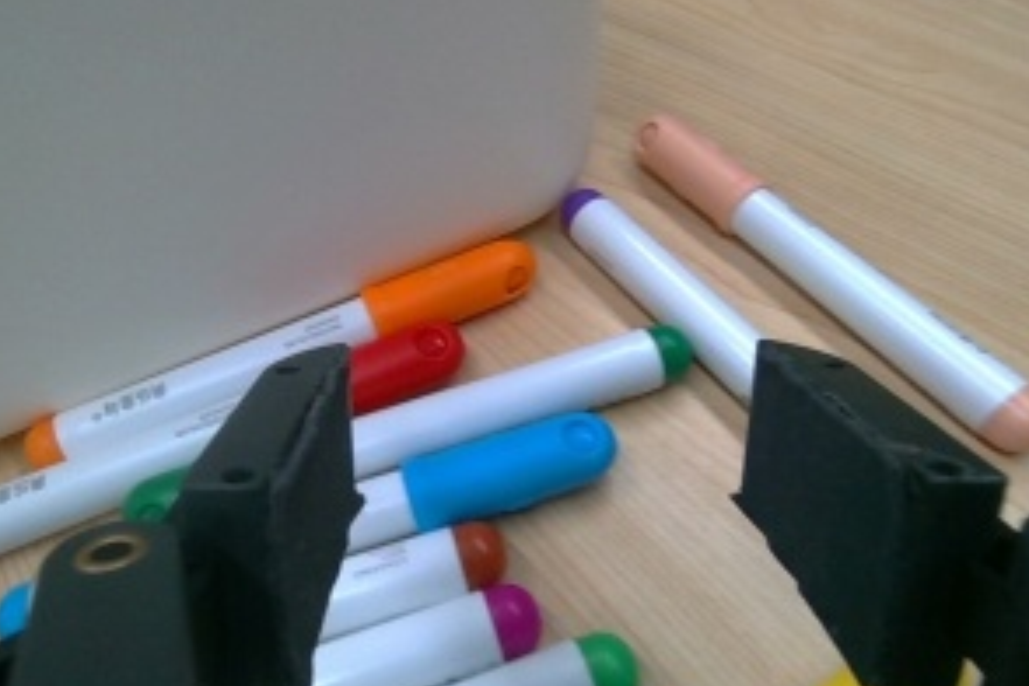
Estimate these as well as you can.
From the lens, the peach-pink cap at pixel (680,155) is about 22 cm away.
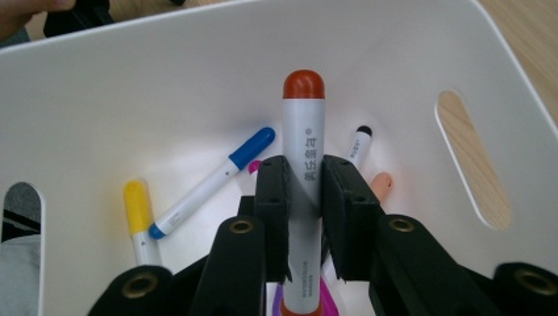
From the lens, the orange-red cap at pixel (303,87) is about 10 cm away.
